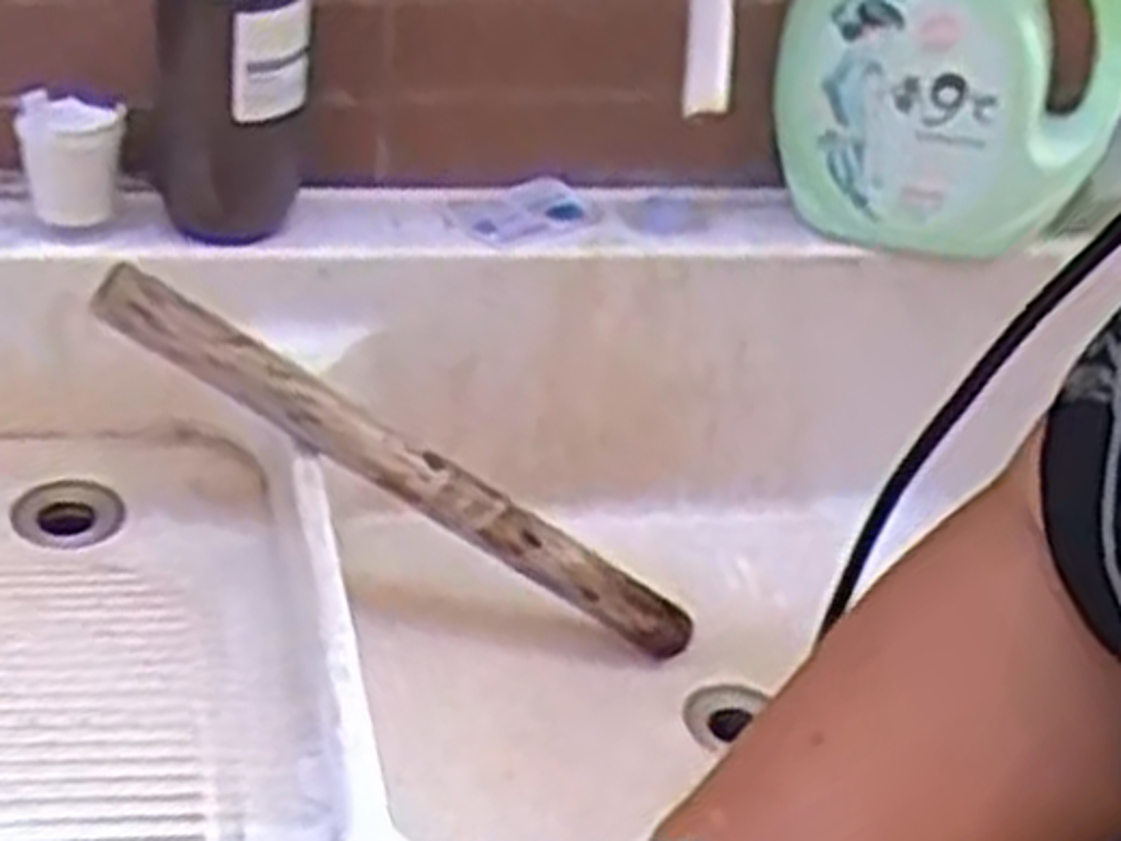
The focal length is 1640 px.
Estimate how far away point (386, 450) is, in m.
0.908
